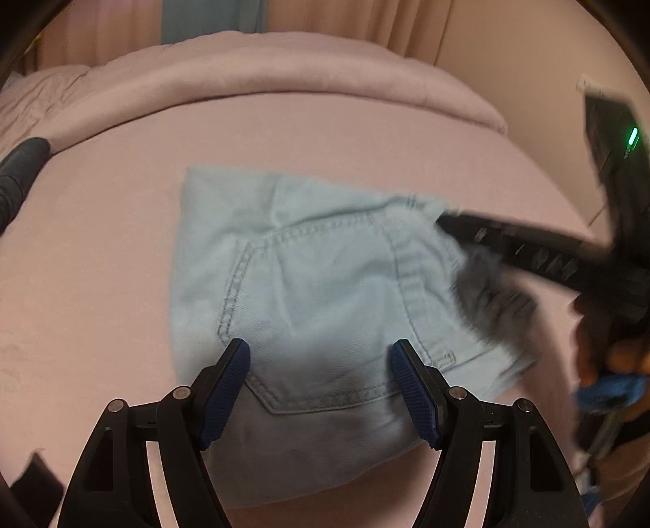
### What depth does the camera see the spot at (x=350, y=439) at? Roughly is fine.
0.10m

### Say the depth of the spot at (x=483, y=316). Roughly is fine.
0.14m

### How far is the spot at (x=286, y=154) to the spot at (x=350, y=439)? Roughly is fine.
0.25m

